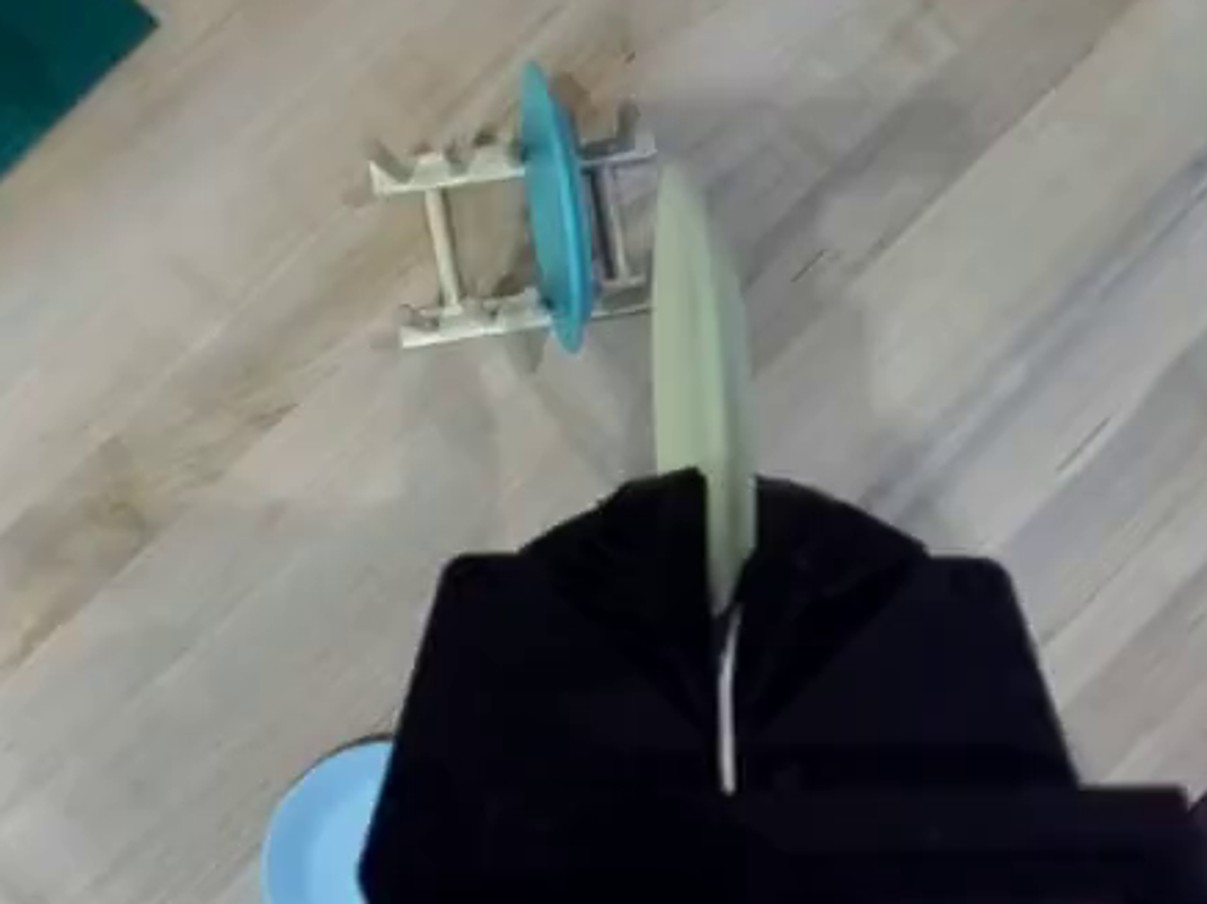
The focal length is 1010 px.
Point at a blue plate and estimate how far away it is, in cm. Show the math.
Pixel: (564, 239)
Edges: (537, 66), (577, 345)
Span in pixels = sqrt((577 - 537)^2 + (345 - 66)^2) = 282 px
True span ≈ 10.2 cm
Distance from the camera = focal length * true span / span in pixels = 1010 * 10.2 / 282 = 36.5 cm
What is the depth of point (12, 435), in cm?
44.6
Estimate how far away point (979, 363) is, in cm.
48.8
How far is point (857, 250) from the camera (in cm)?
48.0
